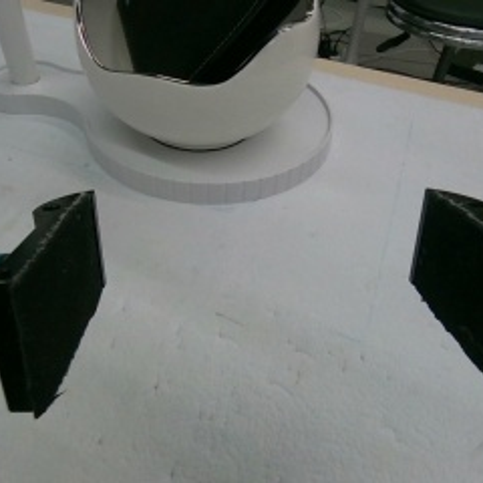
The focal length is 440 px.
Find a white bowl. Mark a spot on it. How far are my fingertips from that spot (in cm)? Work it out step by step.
Where the fingertips would meet: at (257, 266), depth ≈ 11.2 cm
White bowl: at (200, 91), depth ≈ 20.7 cm
Forward = object depth − fingertip depth = 20.7 − 11.2 = 9.5 cm
Right of the fingertips ≈ -2.0 cm
Down from the fingertips ≈ -7.7 cm
Total distance = √(forward² + right² + down²) = √(9.5² + (-2.0)² + (-7.7)²) = 12.4 cm
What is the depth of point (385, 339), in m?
0.193
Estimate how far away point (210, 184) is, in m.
0.246
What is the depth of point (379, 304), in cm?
20.6
